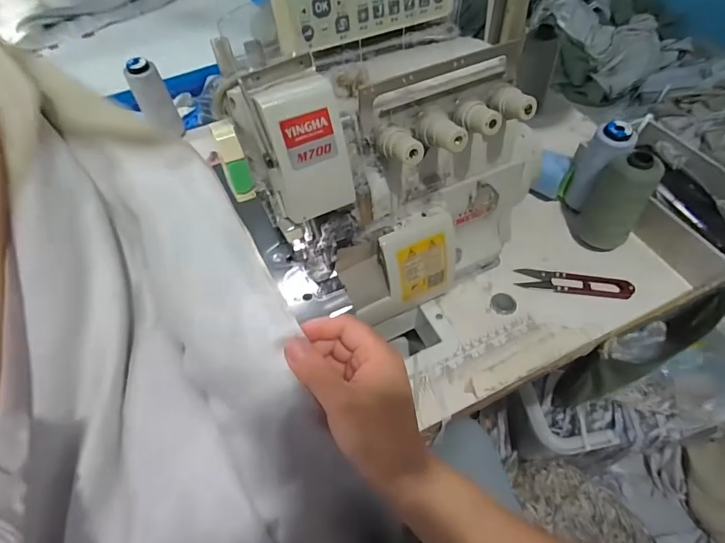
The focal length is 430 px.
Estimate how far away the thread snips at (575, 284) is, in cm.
46.3
